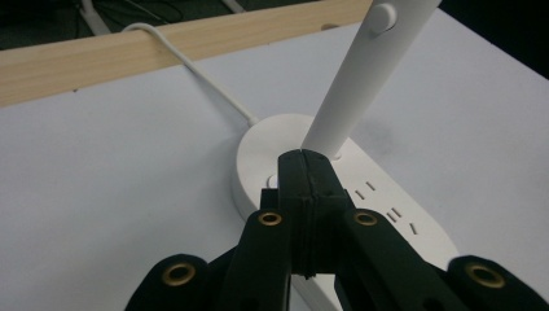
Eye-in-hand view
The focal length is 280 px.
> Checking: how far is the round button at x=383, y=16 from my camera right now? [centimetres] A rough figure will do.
about 10 centimetres
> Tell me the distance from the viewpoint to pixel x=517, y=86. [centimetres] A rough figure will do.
about 41 centimetres
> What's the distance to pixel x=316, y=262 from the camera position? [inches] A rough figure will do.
about 3 inches
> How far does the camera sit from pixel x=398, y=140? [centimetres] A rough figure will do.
about 28 centimetres
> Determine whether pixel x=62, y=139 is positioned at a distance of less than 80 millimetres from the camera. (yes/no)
no
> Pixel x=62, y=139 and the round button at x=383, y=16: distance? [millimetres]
about 215 millimetres
